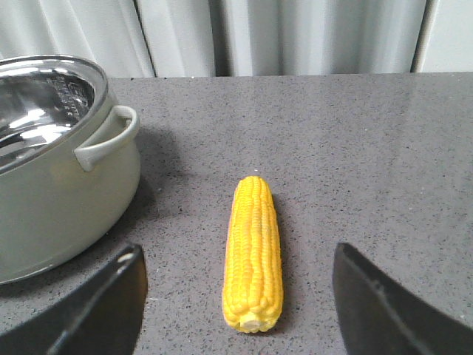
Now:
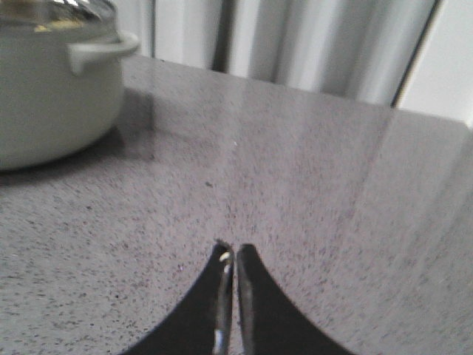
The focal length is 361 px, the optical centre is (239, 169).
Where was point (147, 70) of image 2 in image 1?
[153, 97]
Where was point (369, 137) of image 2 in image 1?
[393, 122]
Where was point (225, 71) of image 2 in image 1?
[229, 74]
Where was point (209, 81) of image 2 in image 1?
[216, 93]
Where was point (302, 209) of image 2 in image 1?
[336, 240]
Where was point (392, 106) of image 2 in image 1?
[412, 69]
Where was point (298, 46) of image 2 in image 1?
[299, 31]
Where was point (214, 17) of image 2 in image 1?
[206, 22]
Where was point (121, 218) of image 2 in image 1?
[167, 294]
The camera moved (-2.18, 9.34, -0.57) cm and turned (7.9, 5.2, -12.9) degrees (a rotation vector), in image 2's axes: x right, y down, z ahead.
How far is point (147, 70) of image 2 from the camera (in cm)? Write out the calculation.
Match in image 1: (153, 97)
Lens distortion: small
With the camera's turn undone = (153, 97) rotated by (-7.9, -5.2, 12.9) degrees = (133, 125)
Shift in y = 125 - 70 = 55 px
Pixels from centre = 125 - 169 = -44 px
Depth = (focal length * move down - pixels from centre * move ahead) / shift = (361 * 9.34 - (-44) * (-0.57)) / 55 = (3371.74 - 25.08) / 55 = 3346.66 / 55 = 60.8 cm
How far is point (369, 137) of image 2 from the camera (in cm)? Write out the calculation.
Match in image 1: (393, 122)
Lens distortion: small
With the camera's turn undone = (393, 122) rotated by (-7.9, -5.2, 12.9) degrees = (356, 203)
Shift in y = 203 - 137 = 66 px
Pixels from centre = 203 - 169 = 34 px
Depth = (focal length * move down - pixels from centre * move ahead) / shift = (361 * 9.34 - 34 * (-0.57)) / 66 = (3371.74 - (-19.38)) / 66 = 3391.12 / 66 = 51.4 cm
